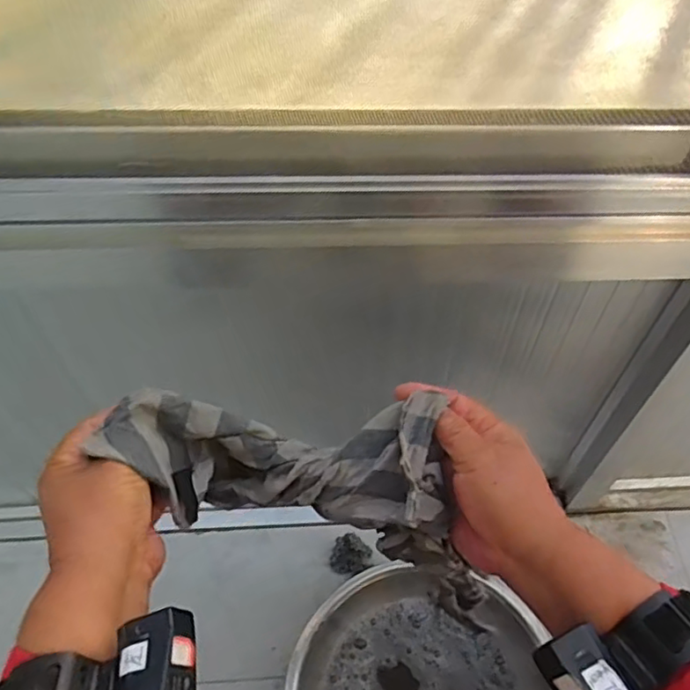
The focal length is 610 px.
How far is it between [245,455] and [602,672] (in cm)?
24.6

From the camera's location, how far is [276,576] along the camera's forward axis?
34.12 inches

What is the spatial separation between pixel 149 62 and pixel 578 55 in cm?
126.9

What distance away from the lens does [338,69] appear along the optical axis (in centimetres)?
175.9

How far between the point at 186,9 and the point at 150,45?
0.157 metres

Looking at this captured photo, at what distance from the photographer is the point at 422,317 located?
62.4 centimetres

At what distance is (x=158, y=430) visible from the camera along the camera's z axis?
1.297 feet

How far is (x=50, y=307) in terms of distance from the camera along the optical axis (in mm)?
624

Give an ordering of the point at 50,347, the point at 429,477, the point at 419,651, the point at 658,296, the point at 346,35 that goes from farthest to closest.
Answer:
1. the point at 346,35
2. the point at 419,651
3. the point at 50,347
4. the point at 658,296
5. the point at 429,477

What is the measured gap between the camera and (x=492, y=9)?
183.7cm

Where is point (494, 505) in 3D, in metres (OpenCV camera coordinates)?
(0.088, 0.095, 0.350)

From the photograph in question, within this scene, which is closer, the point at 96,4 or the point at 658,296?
the point at 658,296

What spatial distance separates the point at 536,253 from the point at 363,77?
1.335 metres

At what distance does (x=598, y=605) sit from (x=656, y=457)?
697 mm

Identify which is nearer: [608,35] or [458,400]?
[458,400]

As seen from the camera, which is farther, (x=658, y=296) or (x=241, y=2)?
(x=241, y=2)

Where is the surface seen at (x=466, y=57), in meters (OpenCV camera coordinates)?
(0.327, -0.753, 1.684)

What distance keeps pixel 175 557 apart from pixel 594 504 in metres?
0.640

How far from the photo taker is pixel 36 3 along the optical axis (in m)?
2.030

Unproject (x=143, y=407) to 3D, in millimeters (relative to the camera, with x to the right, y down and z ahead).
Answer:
(-122, 40, 383)

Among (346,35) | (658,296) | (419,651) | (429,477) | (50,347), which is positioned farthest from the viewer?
(346,35)

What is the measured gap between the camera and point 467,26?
1.805 m

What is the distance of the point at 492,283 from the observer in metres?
0.586
